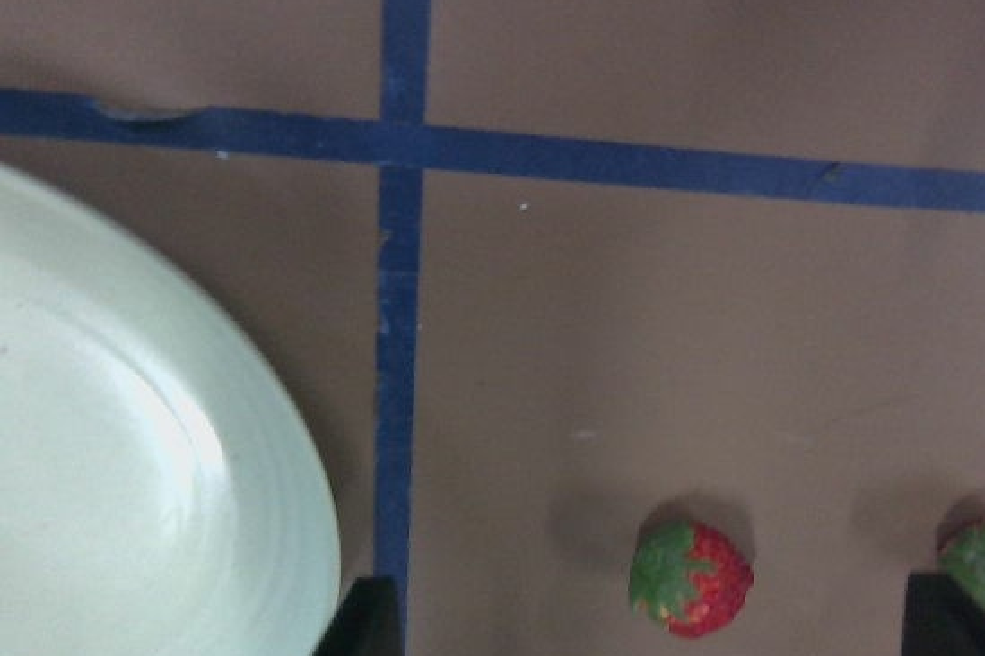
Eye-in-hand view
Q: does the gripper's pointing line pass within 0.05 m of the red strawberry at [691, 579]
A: Yes
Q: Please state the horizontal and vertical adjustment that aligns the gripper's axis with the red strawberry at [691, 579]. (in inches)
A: Move 0.6 in right and 0.9 in down.
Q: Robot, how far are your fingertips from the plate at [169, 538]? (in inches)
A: It measures 5.3 in.
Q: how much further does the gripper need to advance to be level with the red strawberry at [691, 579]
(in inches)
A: The red strawberry at [691, 579] is 2.3 in ahead.
